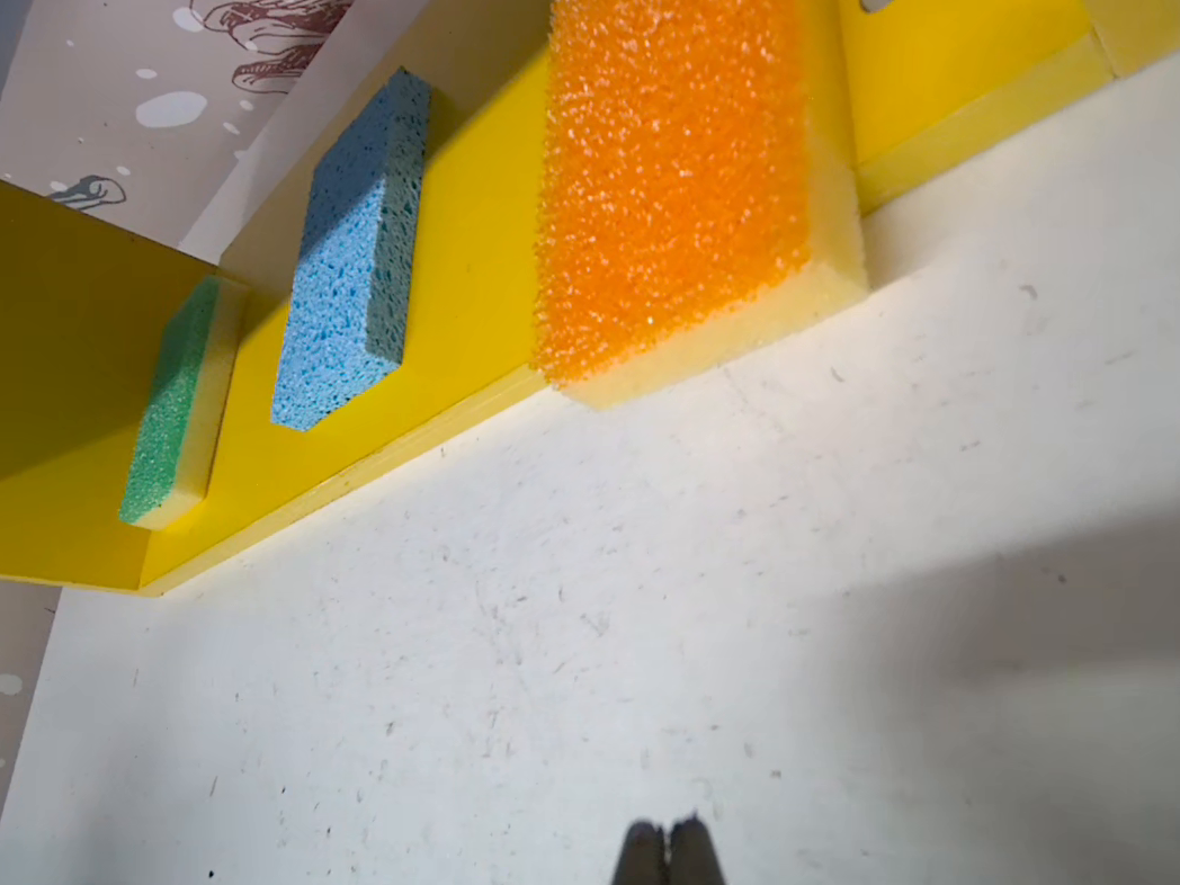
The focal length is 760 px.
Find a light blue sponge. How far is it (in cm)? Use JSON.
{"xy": [345, 338], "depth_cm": 26.1}
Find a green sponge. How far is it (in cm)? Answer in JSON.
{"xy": [179, 431], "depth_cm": 37.4}
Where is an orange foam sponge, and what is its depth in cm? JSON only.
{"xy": [697, 230], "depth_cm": 14.1}
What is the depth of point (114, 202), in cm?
67.2
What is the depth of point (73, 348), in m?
0.43
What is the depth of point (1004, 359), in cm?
12.7
